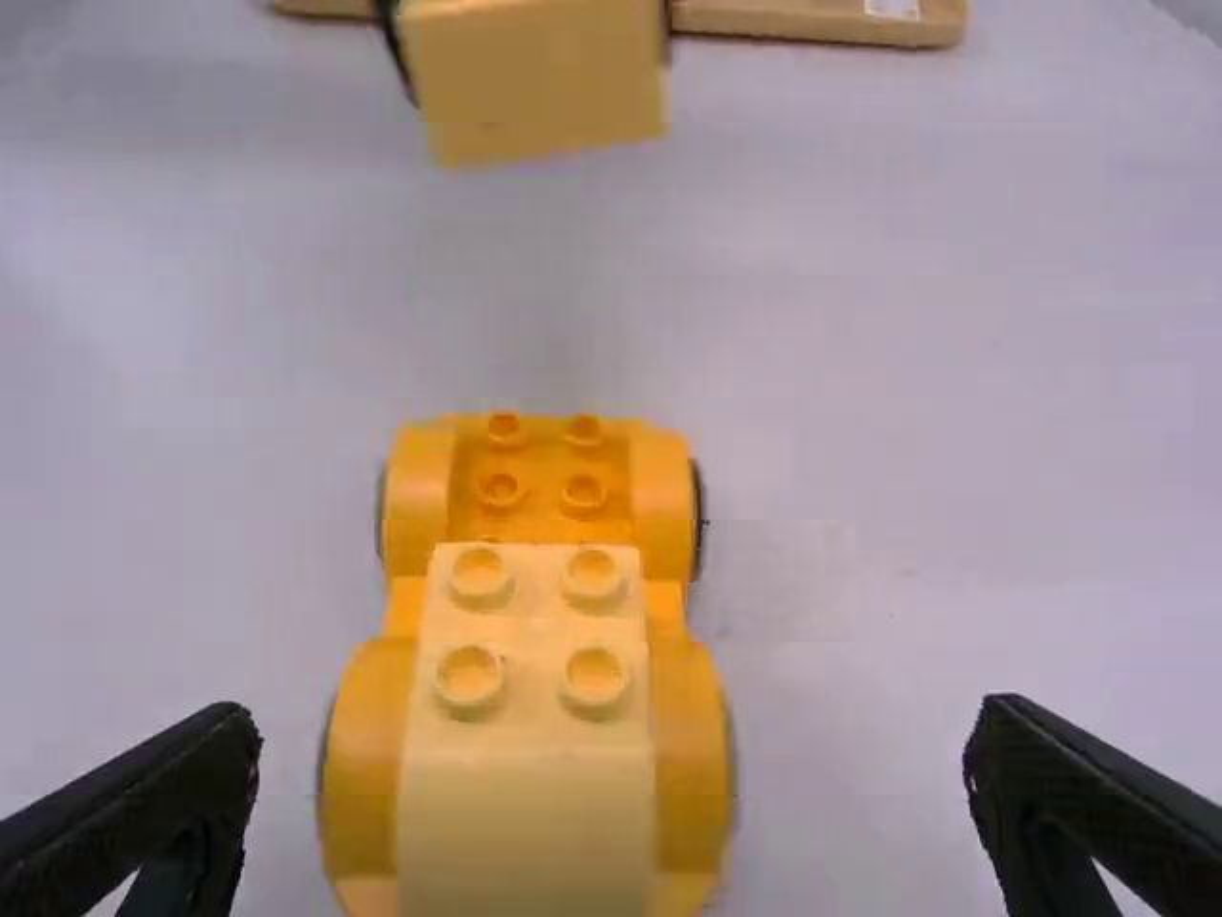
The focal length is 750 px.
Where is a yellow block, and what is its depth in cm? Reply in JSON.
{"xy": [527, 807], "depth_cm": 9.2}
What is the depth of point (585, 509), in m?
0.140
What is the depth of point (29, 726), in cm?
13.0
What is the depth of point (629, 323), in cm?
21.9
